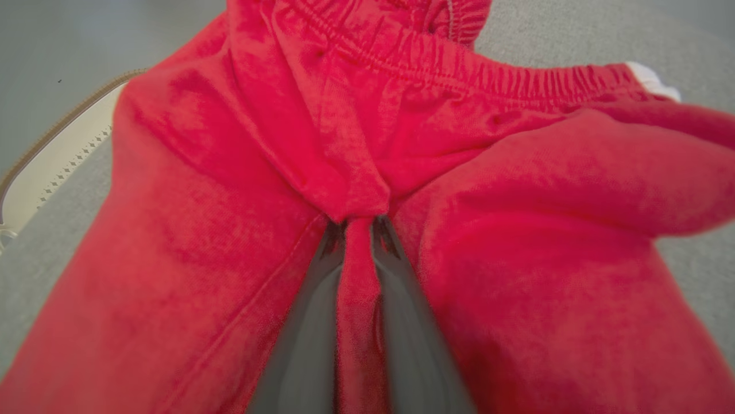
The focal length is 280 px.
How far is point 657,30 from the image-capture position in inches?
4.91

